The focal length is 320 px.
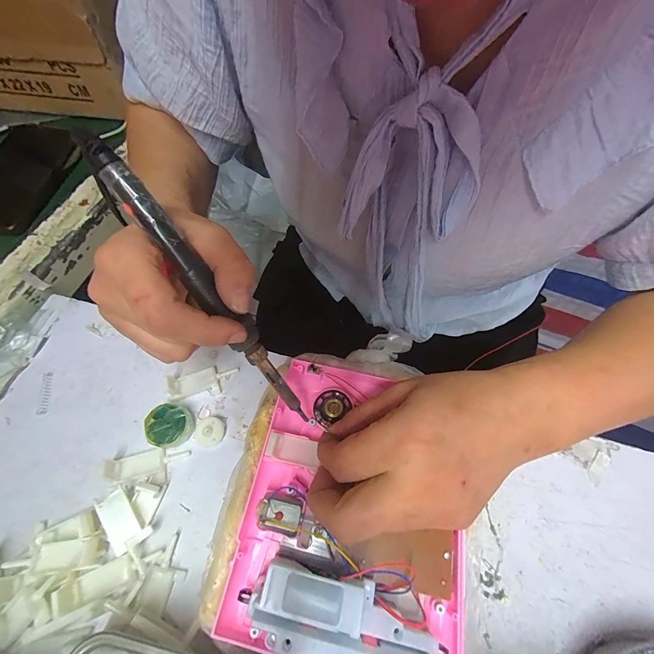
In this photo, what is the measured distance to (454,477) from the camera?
15.6 cm

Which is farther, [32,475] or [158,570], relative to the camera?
[32,475]

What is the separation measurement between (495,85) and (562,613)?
1.059ft

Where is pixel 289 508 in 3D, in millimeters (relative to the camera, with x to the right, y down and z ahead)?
(-23, 110, 191)

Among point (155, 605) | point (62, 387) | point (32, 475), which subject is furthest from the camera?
point (62, 387)

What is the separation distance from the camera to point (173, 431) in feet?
0.791

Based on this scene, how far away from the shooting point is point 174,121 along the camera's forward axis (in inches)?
11.76

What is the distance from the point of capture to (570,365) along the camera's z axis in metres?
0.184

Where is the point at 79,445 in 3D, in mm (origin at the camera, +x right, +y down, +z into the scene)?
(-197, 94, 251)

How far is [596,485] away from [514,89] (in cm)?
28.0

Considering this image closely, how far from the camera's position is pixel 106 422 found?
260 millimetres

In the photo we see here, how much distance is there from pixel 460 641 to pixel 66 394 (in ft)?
1.081

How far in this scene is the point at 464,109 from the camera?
0.167 metres

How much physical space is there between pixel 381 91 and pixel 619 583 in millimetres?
354

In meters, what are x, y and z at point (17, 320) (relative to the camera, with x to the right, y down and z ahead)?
(-0.287, -0.006, 0.293)

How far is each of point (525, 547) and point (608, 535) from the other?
0.063 meters

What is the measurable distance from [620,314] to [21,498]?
465 mm

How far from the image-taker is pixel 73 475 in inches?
9.44

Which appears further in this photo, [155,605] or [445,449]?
[155,605]

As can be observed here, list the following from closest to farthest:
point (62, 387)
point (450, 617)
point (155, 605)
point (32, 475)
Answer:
point (450, 617), point (155, 605), point (32, 475), point (62, 387)

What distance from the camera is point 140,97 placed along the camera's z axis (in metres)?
0.292

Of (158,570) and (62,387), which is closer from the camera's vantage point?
(158,570)

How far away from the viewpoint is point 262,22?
184 mm
